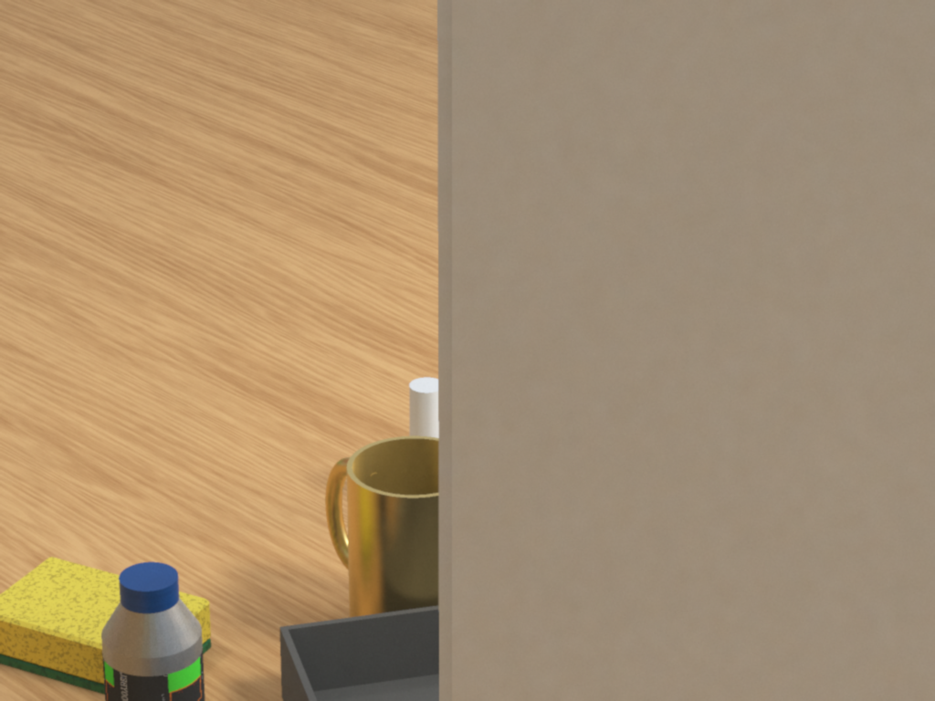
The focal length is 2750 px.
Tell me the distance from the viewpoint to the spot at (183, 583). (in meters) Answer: 1.60 m
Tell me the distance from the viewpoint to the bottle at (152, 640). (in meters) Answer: 1.39 m
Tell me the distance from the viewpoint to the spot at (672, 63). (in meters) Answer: 0.91 m
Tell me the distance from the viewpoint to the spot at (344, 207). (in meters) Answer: 2.13 m
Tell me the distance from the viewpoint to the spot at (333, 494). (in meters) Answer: 1.56 m
